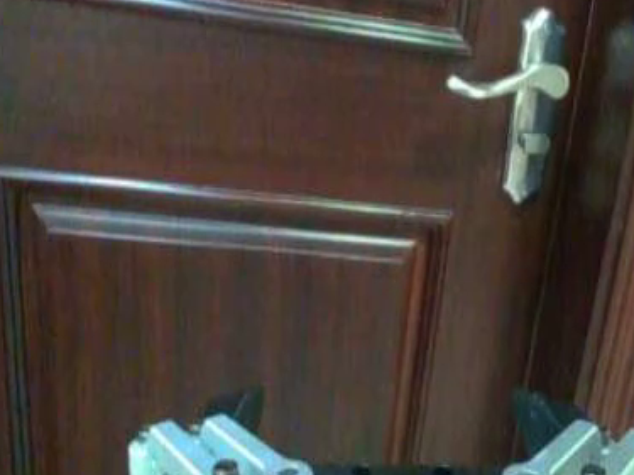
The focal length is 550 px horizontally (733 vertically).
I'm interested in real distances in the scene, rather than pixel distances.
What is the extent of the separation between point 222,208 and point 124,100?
116 mm

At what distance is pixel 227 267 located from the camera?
0.568 metres

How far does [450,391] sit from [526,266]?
0.453 ft

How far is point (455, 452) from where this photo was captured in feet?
2.116

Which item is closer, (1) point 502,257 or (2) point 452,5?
(2) point 452,5

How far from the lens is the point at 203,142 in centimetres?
53.5

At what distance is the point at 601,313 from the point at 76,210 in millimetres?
501

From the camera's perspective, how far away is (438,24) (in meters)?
0.519

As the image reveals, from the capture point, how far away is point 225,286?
573mm

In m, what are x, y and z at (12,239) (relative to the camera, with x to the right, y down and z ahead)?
(-0.289, 0.001, 0.548)

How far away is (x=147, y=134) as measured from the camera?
20.87 inches

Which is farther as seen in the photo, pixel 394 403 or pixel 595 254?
pixel 394 403

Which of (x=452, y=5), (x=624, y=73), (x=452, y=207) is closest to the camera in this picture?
(x=624, y=73)

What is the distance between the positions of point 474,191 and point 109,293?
379 mm

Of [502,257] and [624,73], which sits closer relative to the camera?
[624,73]

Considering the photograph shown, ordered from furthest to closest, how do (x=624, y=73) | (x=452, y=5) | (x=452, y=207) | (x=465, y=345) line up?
1. (x=465, y=345)
2. (x=452, y=207)
3. (x=452, y=5)
4. (x=624, y=73)

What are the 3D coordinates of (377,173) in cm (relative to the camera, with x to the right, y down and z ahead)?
(6.2, -4.9, 55.1)

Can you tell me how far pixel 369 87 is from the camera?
530 millimetres

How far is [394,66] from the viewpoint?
0.526m

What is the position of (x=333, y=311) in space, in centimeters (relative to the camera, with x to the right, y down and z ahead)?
(1.9, 5.9, 58.7)

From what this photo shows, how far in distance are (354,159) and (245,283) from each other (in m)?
0.147

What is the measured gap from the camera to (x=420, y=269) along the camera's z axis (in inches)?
22.85

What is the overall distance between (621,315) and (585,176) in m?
0.105
